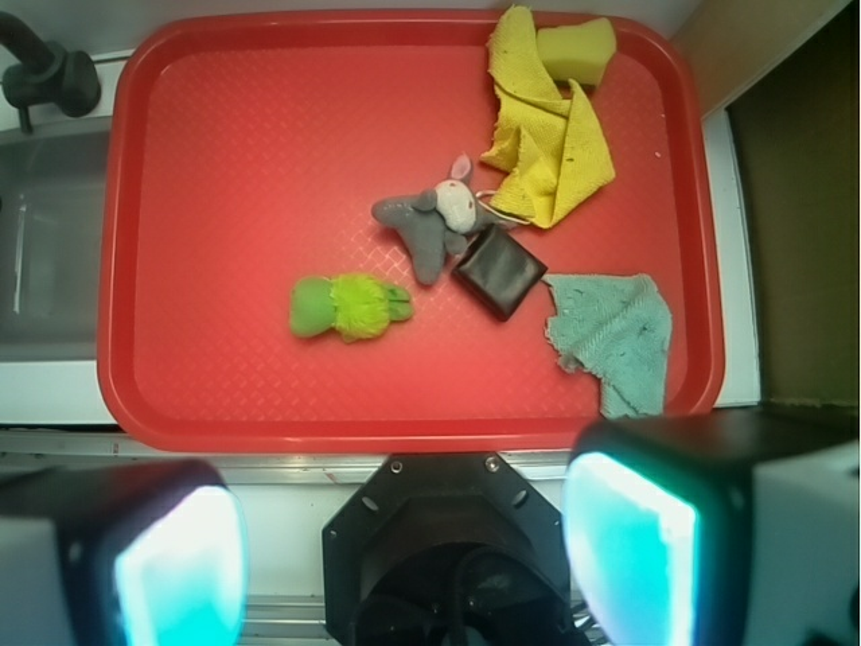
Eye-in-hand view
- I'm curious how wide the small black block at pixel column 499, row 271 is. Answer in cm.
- 4.6 centimetres.
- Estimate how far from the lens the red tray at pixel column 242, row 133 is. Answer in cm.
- 31.1 centimetres.
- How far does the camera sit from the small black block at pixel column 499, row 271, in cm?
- 28.0 centimetres.
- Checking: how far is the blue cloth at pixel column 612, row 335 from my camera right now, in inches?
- 11.1 inches.
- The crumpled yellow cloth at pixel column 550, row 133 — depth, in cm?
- 28.9 centimetres.
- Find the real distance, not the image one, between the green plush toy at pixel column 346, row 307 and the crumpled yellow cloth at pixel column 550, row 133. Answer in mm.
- 177 millimetres.
